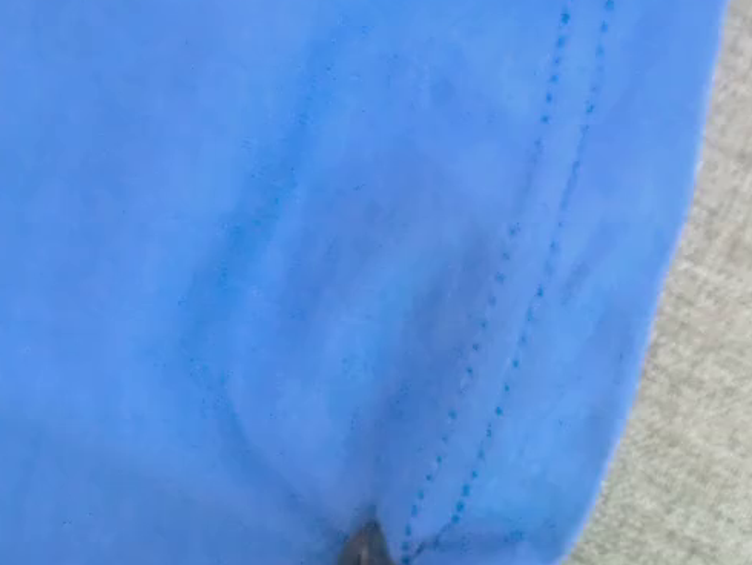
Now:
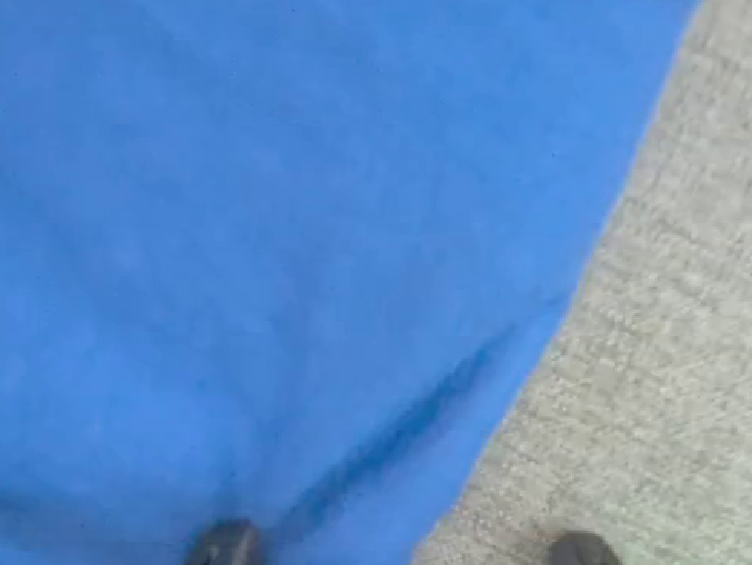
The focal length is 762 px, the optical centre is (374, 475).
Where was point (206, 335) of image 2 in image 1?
out of view
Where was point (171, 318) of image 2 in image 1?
out of view
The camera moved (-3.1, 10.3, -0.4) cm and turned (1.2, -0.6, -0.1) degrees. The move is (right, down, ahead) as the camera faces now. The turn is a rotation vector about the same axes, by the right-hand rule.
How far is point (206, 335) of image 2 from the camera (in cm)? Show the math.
Match in image 1: out of view, so can't triangulate
Depth ~ 9.8 cm
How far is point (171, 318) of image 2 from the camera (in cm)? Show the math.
Match in image 1: out of view, so can't triangulate
Depth ~ 9.8 cm
